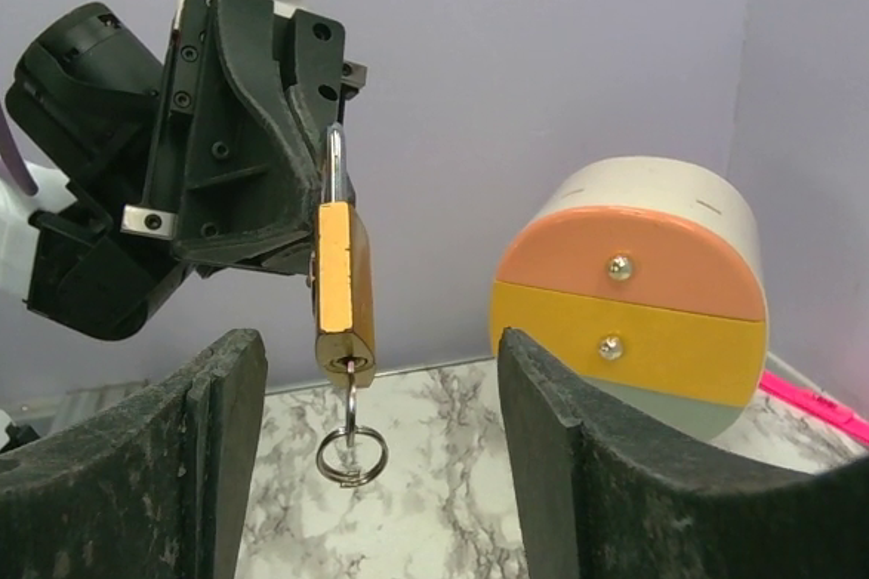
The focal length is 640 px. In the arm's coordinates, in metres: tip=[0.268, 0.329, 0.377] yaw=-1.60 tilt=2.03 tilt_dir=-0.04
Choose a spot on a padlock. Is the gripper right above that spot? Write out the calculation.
Padlock: pixel (342, 286)
Where the gripper would land: (379, 341)
Error right in the picture ≈ -0.006 m
Error up in the picture ≈ -0.012 m, after correcting for the viewing angle (in raw pixels, the point is above the landing spot)
Picture right, in the arm's axes = (cos(yaw), sin(yaw)) = (cos(-1.60), sin(-1.60)) = (-0.029, -1.000)
Picture up, in the arm's axes = (-sin(yaw), cos(yaw)) = (1.000, -0.029)
Move = error right × picture right + error up × picture up = -0.006 × (-0.029, -1.000) + (-0.012) × (1.000, -0.029) = (-0.012, 0.006) m
New position = tip + move = (0.268, 0.329) + (-0.012, 0.006) = (0.256, 0.335) m
Distance to move = √((-0.012)² + 0.006²) = 0.013 m
Lined up (within 0.02 m)? 0.013 < 0.02, so yes
